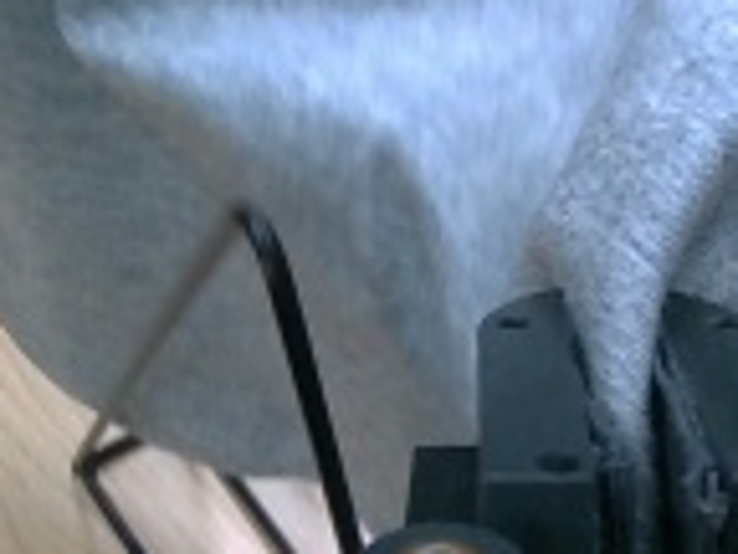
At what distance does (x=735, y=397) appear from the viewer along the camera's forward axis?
84 millimetres

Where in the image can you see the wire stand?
(299, 387)

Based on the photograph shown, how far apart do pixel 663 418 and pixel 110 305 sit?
0.127 m

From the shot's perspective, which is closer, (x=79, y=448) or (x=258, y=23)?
(x=258, y=23)

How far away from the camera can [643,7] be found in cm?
13.7

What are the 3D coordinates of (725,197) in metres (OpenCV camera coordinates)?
(0.036, -0.008, 0.109)

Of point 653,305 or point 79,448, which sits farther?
point 79,448

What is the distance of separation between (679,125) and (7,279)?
0.453 ft

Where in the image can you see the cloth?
[453,53]

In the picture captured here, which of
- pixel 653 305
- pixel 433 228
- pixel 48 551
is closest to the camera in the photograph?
pixel 653 305

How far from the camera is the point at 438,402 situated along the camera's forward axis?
0.142 metres

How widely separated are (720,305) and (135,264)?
10.7 cm

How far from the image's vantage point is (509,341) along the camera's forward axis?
0.322ft

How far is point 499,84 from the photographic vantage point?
5.90 inches

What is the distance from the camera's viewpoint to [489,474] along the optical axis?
3.05 inches

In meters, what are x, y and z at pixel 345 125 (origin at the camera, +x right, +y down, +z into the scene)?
(-0.002, -0.019, 0.140)

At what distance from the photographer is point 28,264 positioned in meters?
0.199

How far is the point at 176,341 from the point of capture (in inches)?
7.65

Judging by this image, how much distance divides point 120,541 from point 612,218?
0.232 m
